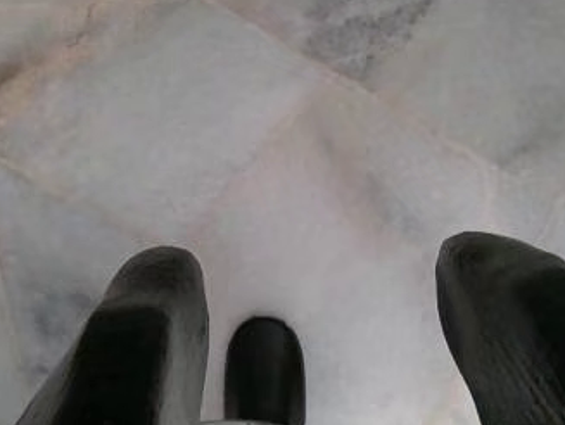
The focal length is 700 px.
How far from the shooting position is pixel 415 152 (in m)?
0.666

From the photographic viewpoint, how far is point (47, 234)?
0.647 m

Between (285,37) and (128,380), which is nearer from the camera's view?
(128,380)

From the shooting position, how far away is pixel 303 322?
2.128 feet

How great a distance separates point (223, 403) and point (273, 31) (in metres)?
0.352

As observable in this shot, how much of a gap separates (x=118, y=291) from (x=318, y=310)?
0.577 m

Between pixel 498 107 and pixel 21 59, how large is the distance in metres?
0.462

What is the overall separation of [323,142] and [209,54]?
0.139m

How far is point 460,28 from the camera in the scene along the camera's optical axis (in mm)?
678

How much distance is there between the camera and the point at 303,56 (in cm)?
67.2

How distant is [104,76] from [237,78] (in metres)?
0.128

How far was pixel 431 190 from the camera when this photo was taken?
2.175 feet

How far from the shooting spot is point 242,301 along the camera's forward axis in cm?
64.9

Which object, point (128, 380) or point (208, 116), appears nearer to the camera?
point (128, 380)

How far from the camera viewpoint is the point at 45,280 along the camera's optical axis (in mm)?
642

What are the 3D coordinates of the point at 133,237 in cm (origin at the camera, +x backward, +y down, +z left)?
(-65.0, 2.4, 13.9)

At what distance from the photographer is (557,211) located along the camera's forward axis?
66.4 centimetres

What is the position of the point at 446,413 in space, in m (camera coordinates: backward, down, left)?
(-0.643, 0.182, -0.148)

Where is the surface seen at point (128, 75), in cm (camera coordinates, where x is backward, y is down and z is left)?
(-66.6, -13.2, 14.8)

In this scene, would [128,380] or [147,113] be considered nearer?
[128,380]

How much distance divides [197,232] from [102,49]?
0.201 metres
